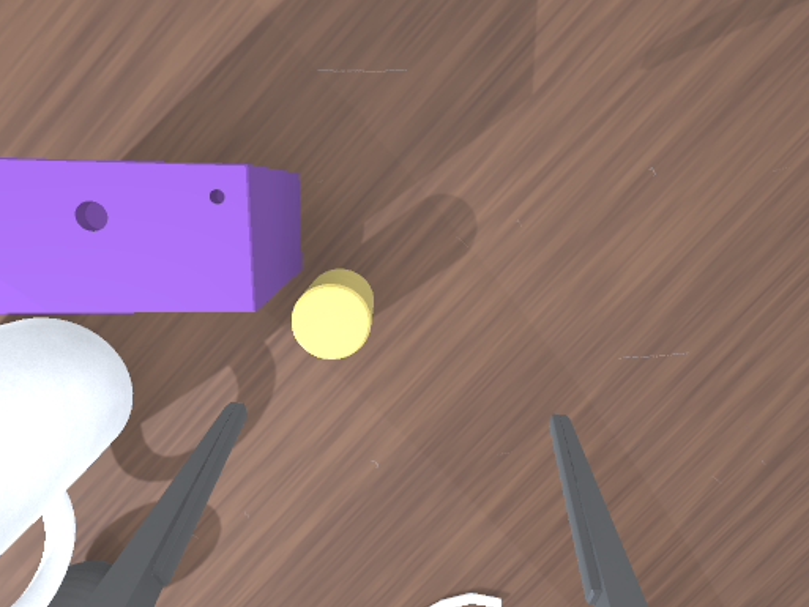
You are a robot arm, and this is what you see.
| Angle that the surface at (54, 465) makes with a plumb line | 2 degrees |
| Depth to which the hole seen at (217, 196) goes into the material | 0.5 cm |
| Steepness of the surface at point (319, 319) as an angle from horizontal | 0 degrees |
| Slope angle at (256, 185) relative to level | 89 degrees |
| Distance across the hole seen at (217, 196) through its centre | 0.4 cm |
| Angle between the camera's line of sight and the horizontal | 76 degrees |
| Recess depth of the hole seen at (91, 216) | 0.4 cm |
